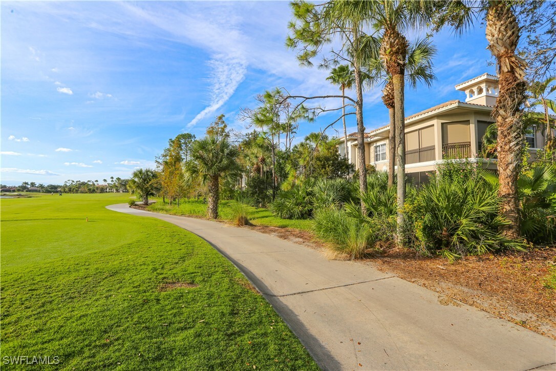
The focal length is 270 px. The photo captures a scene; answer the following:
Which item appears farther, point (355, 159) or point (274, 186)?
point (355, 159)

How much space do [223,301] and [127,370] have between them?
5.63 ft

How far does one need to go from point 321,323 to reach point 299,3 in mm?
11454

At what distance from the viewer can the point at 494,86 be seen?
20.1 meters

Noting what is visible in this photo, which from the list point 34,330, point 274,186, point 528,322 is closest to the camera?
point 34,330

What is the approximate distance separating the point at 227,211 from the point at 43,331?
17.0 m

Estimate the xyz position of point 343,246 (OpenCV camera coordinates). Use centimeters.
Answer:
(175, 164, 729)

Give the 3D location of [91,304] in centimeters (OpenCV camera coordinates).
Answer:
(-259, 164, 376)

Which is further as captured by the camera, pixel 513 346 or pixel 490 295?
pixel 490 295

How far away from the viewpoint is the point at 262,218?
16.9 m

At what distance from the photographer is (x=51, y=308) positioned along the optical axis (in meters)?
3.59

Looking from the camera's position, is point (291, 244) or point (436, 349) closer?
point (436, 349)

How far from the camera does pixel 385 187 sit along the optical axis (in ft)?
40.3

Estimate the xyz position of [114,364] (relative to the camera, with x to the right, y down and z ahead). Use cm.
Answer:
(-155, 170, 258)

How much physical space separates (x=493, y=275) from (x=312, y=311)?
408 centimetres

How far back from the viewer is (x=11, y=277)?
4582 millimetres

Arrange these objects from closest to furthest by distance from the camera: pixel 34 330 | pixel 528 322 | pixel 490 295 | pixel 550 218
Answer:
pixel 34 330 < pixel 528 322 < pixel 490 295 < pixel 550 218

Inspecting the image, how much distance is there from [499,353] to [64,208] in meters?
35.8

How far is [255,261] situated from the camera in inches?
282

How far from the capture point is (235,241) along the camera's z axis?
32.6ft

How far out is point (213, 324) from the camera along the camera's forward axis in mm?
3393

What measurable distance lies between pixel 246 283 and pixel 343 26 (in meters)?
10.1

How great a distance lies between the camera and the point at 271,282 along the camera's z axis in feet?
18.1
